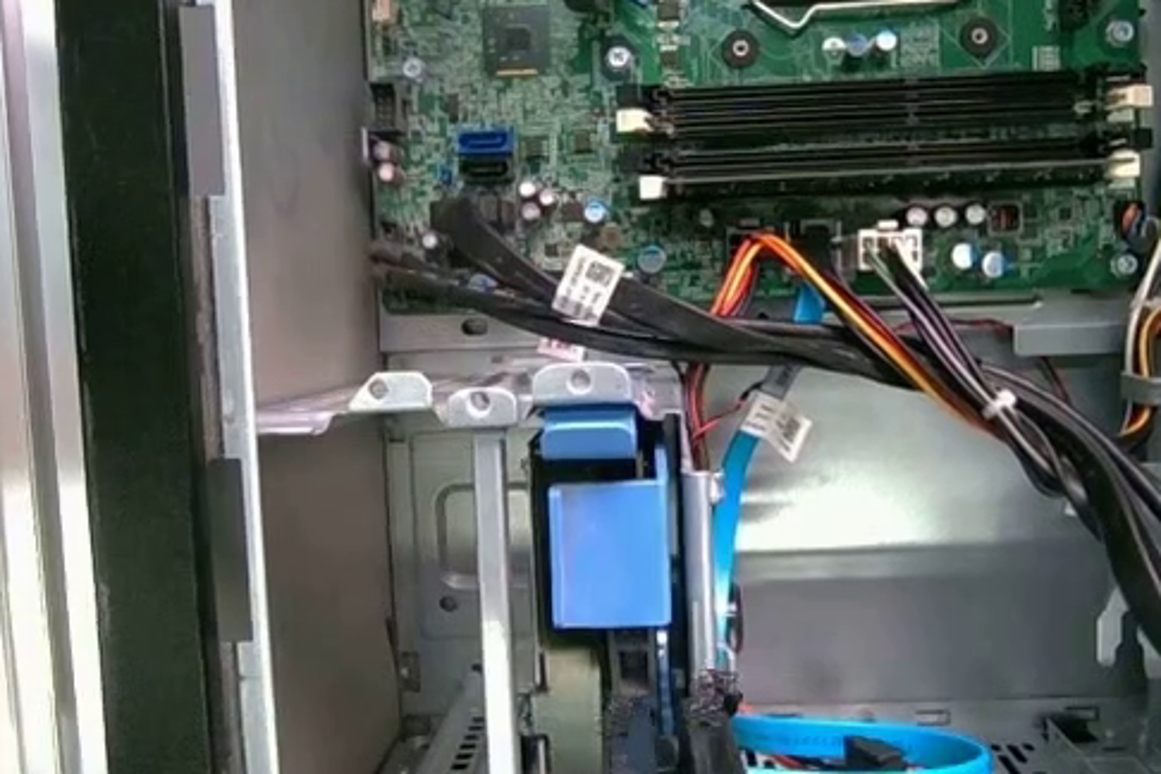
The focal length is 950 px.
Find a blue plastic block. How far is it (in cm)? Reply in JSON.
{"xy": [579, 431], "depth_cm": 16.4}
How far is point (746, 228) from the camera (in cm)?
28.1
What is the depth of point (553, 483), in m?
0.170
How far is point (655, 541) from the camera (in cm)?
16.9
